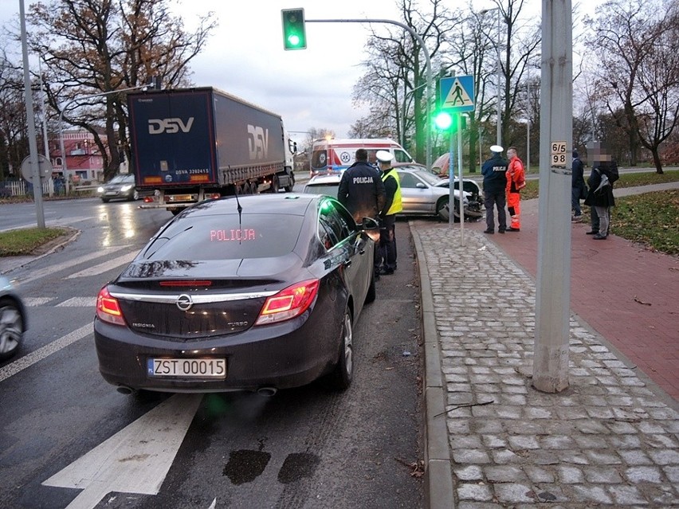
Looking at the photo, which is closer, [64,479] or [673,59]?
[64,479]

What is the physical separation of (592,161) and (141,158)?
472 inches

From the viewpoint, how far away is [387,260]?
958 cm

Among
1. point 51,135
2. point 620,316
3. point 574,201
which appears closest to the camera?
point 620,316

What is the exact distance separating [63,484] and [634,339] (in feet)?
15.9

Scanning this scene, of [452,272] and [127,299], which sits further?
[452,272]

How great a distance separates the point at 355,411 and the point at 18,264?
1016 cm

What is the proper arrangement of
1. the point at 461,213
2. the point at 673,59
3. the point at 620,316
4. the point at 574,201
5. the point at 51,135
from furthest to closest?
the point at 51,135 → the point at 673,59 → the point at 574,201 → the point at 461,213 → the point at 620,316

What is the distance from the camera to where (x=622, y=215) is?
14883 mm

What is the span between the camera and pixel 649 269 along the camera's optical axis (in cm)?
852

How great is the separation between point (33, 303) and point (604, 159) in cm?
1004

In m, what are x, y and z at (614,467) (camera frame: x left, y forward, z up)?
(-1.53, 3.23, -1.18)

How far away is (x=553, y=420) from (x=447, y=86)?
794cm

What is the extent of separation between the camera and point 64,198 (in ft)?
126

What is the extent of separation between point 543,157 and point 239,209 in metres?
2.63

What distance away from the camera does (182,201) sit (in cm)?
1692

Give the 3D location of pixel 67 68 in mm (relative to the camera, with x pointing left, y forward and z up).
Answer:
(19533, 41688, 13384)

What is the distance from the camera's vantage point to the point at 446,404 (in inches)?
162

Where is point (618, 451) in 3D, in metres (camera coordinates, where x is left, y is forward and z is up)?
(-1.63, 3.39, -1.15)

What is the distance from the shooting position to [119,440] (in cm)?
403

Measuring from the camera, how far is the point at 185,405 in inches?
181

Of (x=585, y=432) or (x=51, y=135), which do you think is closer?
(x=585, y=432)

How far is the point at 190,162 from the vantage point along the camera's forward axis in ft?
54.2
